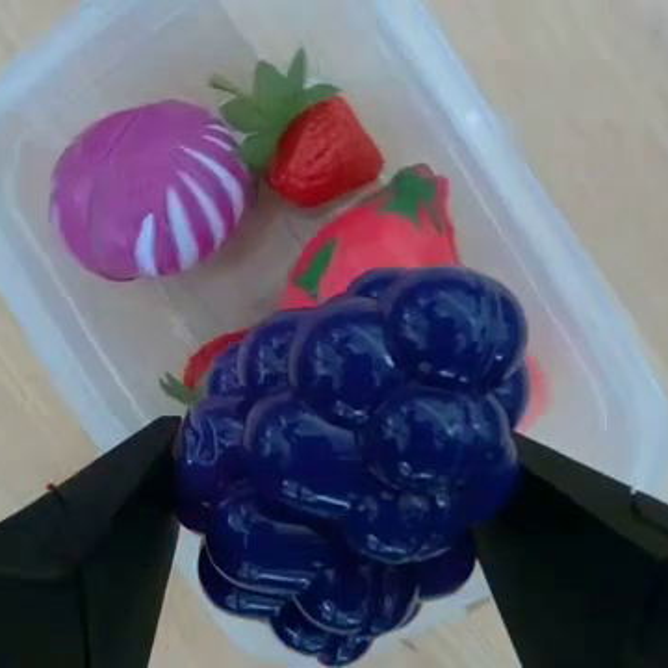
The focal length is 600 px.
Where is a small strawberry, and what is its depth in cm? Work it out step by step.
Location: (308, 145)
Endpoints: (264, 62), (333, 200)
Size in the image = sqrt((333 - 264)^2 + (200 - 62)^2) = 154 px
Physical size ≈ 4.3 cm
Distance = focal length * physical size / size in the image = 600 * 4.3 / 154 = 16.8 cm
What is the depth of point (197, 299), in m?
0.202
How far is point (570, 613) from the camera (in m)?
0.070
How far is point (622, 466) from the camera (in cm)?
18.5
